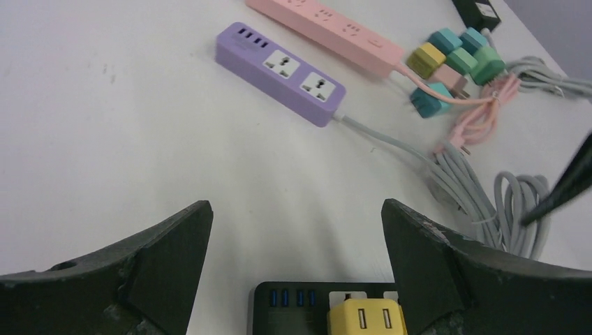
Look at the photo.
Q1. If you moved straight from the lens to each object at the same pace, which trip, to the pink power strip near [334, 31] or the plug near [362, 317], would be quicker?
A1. the plug

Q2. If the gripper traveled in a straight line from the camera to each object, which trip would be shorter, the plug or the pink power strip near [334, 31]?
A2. the plug

